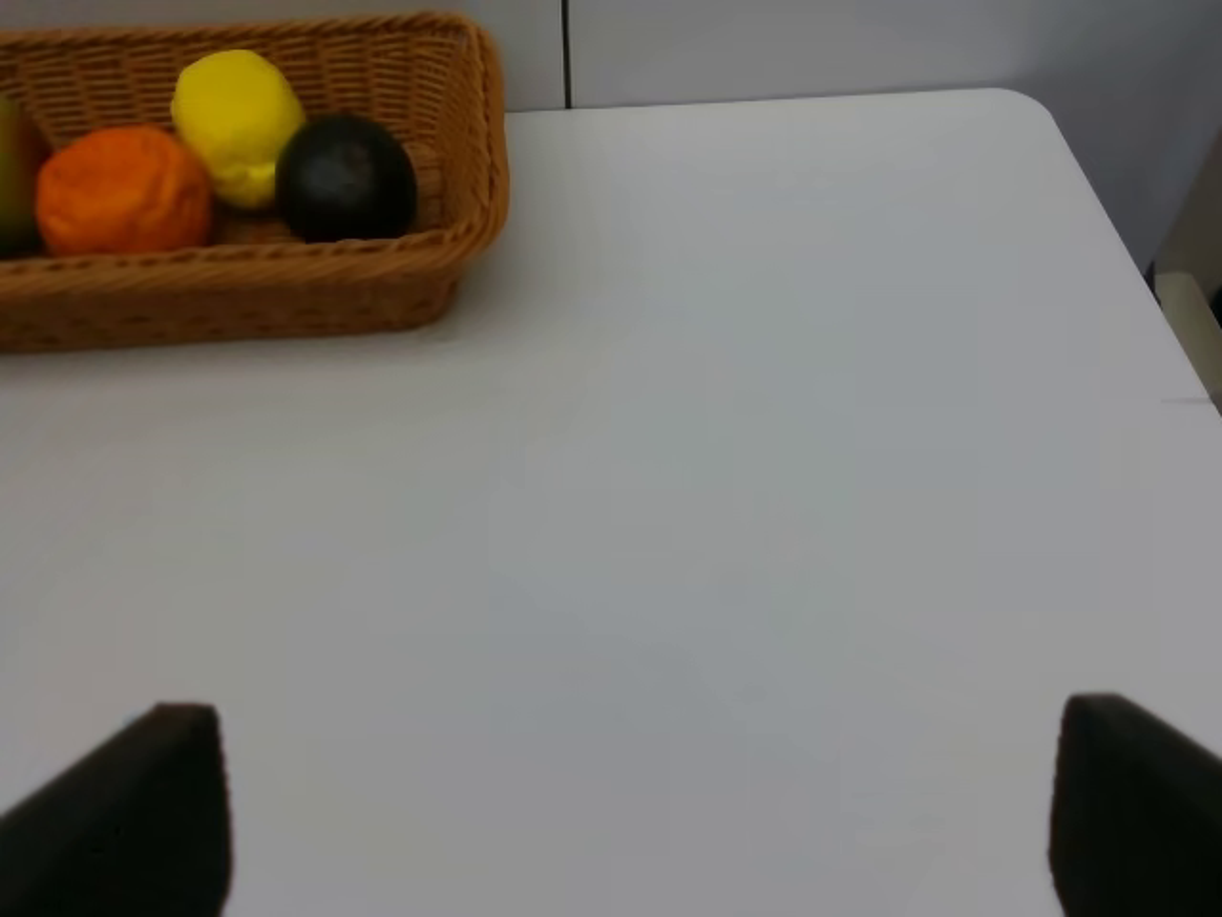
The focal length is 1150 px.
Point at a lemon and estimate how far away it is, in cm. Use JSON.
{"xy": [235, 106], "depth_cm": 53.2}
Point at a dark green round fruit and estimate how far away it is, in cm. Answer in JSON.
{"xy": [346, 180], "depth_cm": 51.1}
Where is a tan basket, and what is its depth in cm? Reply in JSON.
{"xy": [422, 71], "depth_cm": 60.0}
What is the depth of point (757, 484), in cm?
47.0
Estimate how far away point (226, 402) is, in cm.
50.4
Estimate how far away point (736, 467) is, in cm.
47.6
